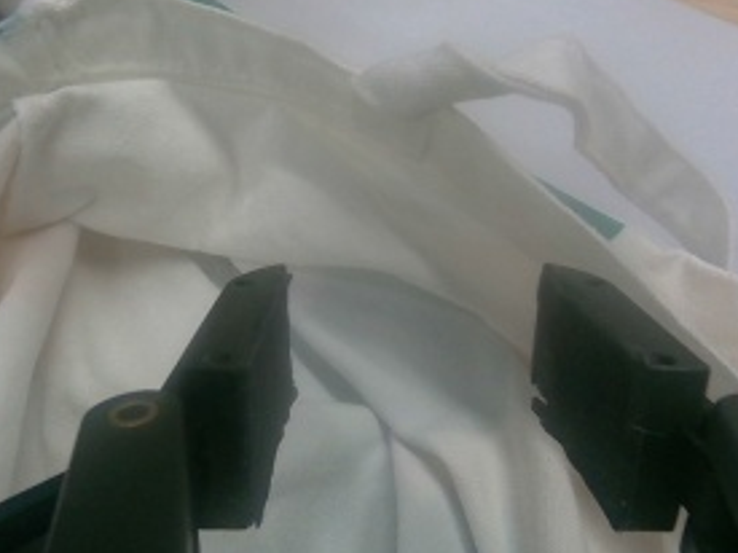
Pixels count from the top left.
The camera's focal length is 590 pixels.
### How far is it from pixel 76,17 over to pixel 538,106 (centimeters)? Roughly is fine.
Close to 21 centimetres.

### As seen in the photo, which lies farther from the camera: pixel 479,197 or the bag near 130,226?
The bag near 130,226.

### Distance, the bag near 130,226 to pixel 229,320 (centimeters)? Roughly is fine.
Somewhere around 13 centimetres.

### Who's farther from the camera here, pixel 229,320 or pixel 41,312?
I'd go with pixel 41,312.

### What's the camera depth reading for pixel 76,371 (centimeters)? Roughly is fine.
It's 18 centimetres away.

### Is pixel 538,106 nearer than 60 centimetres to the camera or not? Yes or no?
Yes.

